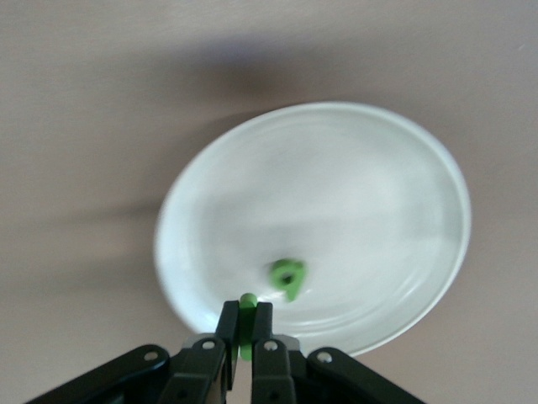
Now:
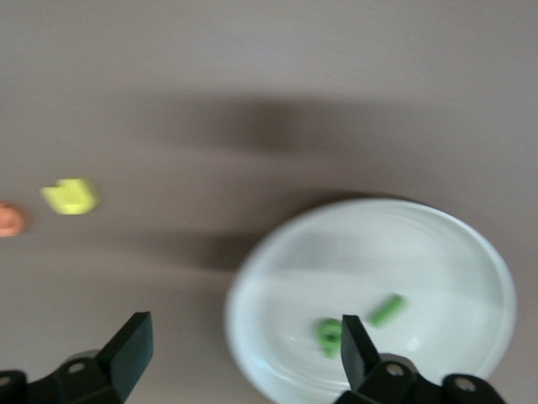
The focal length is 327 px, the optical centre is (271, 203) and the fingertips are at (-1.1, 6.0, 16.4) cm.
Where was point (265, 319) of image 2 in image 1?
[208, 279]
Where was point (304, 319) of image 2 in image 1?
[252, 268]
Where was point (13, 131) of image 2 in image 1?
out of view
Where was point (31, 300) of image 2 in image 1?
out of view
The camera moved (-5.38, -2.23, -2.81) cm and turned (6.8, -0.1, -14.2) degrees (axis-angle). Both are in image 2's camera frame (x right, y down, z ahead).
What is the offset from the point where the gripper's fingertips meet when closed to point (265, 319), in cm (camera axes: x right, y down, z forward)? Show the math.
Match in image 1: (208, 279)
Lens distortion: small
Corrected for the turn = (208, 279) rotated by (-6.8, 0.1, 14.2) degrees = (184, 302)
Disparity in x = 184 - 265 = -81 px
Pixels from centre = 184 - 271 = -87 px
Depth = (focal length · move right - pixels from centre · move ahead) / disparity = (327 · (-5.38) - (-87) · (-2.81)) / (-81) = (-1759.26 - 244.47) / (-81) = -2003.73 / (-81) = 24.7 cm
Right of the camera = (x - centre x) · depth / focal length = (265 - 271) · 24.7 / 327 = -0.5 cm
Down from the camera = (y - centre y) · depth / focal length = (319 - 203) · 24.7 / 327 = 8.8 cm
Offset = (right, down, depth) - fingertips = (-0.5, 8.8, 24.7) - (-1.1, 6.0, 16.4) = (0.6, 2.8, 8.3) cm
Would closing now pinch that exact spot? no
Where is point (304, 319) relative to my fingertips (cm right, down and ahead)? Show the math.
Match in image 1: (252, 268)
Lens distortion: small
Corrected for the turn = (252, 268) rotated by (-6.8, 0.1, 14.2) degrees = (231, 302)
Disparity in x = 231 - 304 = -73 px
Pixels from centre = 231 - 271 = -40 px
Depth = (focal length · move right - pixels from centre · move ahead) / disparity = (327 · (-5.38) - (-40) · (-2.81)) / (-73) = (-1759.26 - 112.4) / (-73) = -1871.66 / (-73) = 25.6 cm
Right of the camera = (x - centre x) · depth / focal length = (304 - 271) · 25.6 / 327 = 2.6 cm
Down from the camera = (y - centre y) · depth / focal length = (319 - 203) · 25.6 / 327 = 9.1 cm
Offset = (right, down, depth) - fingertips = (2.6, 9.1, 25.6) - (-1.1, 6.0, 16.4) = (3.7, 3.1, 9.2) cm
Would closing now pinch that exact spot? no
